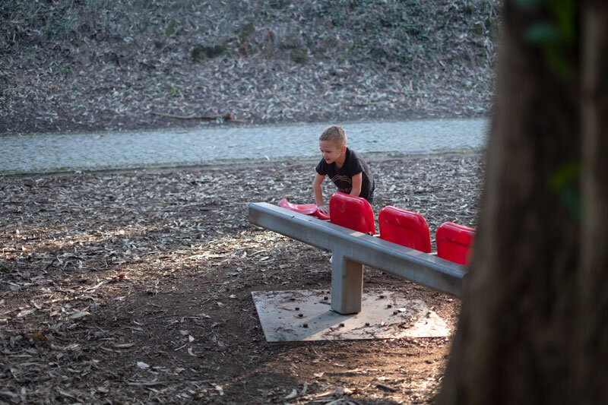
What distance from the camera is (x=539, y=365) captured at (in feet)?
4.82

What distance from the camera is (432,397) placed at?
3.15 metres

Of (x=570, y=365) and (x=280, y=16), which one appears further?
(x=280, y=16)

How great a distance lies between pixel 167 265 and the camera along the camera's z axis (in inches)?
209

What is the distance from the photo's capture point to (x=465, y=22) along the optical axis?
54.7 feet

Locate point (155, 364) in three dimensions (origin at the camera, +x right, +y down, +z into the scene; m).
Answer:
(-0.84, 0.91, 3.58)

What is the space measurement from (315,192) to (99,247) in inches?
79.9

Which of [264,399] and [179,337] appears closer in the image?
[264,399]

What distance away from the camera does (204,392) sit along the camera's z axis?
3273mm

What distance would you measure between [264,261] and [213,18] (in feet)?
38.5

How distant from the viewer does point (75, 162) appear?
9211 millimetres

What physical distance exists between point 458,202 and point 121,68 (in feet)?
31.5

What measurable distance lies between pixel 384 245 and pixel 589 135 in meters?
2.37

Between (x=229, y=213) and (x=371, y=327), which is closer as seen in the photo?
(x=371, y=327)

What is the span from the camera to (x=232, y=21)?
51.6 feet

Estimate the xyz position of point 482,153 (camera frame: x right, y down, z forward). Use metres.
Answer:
(2.74, -0.76, 9.75)

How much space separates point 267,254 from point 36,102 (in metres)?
9.01

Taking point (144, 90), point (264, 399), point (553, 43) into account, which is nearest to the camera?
point (553, 43)

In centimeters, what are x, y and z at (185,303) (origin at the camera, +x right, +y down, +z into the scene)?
(-84, 72, 451)

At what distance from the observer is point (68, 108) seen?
12625mm

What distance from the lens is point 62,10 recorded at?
1550 centimetres

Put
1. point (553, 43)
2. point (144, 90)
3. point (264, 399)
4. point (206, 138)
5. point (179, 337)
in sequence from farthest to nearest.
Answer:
point (144, 90)
point (206, 138)
point (179, 337)
point (264, 399)
point (553, 43)

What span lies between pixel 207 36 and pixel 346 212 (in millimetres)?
12183
